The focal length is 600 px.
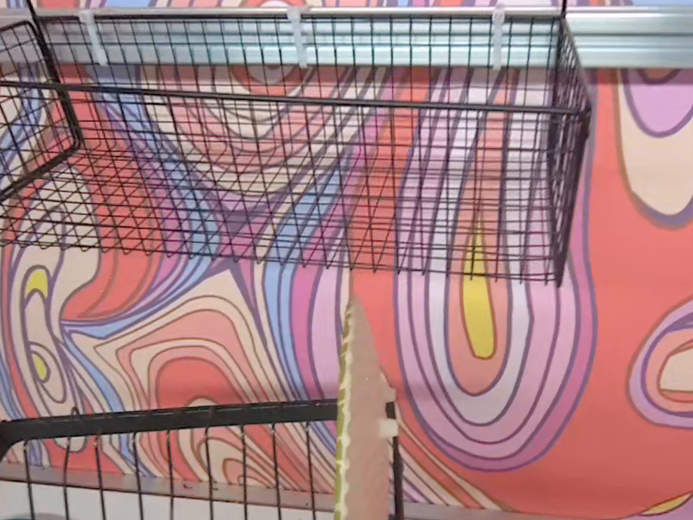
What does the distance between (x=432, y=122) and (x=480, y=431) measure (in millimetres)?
297

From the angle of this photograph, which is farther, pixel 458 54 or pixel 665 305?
pixel 665 305

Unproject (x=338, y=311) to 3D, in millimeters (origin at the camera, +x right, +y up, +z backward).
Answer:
(-5, -48, -569)

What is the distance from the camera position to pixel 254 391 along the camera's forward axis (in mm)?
636

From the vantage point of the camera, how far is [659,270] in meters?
0.472

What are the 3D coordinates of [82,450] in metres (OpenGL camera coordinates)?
(-0.309, -0.216, -0.734)

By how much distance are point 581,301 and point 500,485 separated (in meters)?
0.227

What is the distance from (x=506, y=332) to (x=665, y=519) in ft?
0.908

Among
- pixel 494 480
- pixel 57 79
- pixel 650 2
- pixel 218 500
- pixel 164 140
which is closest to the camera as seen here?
pixel 650 2

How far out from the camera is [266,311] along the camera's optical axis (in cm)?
59.1

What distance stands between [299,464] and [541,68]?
1.511ft

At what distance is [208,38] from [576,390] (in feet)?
1.366

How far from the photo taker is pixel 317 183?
1.703 feet

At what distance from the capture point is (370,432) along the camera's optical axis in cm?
25.7

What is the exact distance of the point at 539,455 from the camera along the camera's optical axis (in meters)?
0.583

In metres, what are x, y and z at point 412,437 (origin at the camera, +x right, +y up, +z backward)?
(0.071, -0.178, -0.613)

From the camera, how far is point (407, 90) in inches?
18.36

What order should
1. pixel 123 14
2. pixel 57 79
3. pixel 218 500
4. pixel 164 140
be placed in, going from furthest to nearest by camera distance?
pixel 218 500 > pixel 164 140 > pixel 57 79 > pixel 123 14

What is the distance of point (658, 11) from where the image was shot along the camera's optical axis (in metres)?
0.363

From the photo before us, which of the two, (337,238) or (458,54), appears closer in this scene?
(458,54)

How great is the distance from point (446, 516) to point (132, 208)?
0.429 m

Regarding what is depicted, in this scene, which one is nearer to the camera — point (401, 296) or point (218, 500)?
point (401, 296)

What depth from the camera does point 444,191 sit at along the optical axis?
1.618 feet
